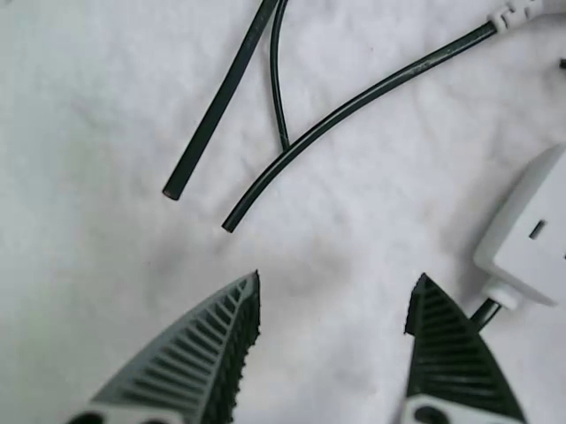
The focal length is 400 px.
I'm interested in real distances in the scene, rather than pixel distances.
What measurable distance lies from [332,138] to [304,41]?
4.2 cm

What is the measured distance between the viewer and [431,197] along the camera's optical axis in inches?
5.94

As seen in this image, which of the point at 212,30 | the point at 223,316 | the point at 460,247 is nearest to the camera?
the point at 223,316

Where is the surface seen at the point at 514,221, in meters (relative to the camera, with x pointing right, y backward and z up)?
(0.079, -0.138, -0.003)

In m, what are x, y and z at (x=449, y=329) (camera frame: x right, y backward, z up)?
(0.042, -0.101, -0.030)

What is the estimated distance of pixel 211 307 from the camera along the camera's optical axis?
0.341 ft

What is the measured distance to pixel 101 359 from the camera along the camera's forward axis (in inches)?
6.78

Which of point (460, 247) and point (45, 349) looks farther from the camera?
point (45, 349)

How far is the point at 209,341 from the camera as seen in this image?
0.094 meters

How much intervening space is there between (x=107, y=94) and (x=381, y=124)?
0.122m

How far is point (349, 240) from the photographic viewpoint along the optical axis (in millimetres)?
155

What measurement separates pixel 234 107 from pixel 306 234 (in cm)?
6.2

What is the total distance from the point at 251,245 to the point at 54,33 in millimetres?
139

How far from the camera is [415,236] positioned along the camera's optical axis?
15.1 cm

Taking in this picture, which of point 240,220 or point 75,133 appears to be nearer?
point 240,220

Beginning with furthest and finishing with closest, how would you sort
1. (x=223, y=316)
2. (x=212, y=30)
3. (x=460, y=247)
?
(x=212, y=30), (x=460, y=247), (x=223, y=316)

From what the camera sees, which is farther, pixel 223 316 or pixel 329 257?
pixel 329 257

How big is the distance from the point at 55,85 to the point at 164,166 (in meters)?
0.069

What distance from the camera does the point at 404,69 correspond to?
0.499 feet

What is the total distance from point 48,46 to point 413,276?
19.4cm

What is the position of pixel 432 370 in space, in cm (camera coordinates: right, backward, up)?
(3.4, -9.1, -3.6)

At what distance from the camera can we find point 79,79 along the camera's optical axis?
18.4 centimetres

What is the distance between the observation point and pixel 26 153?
0.613 ft
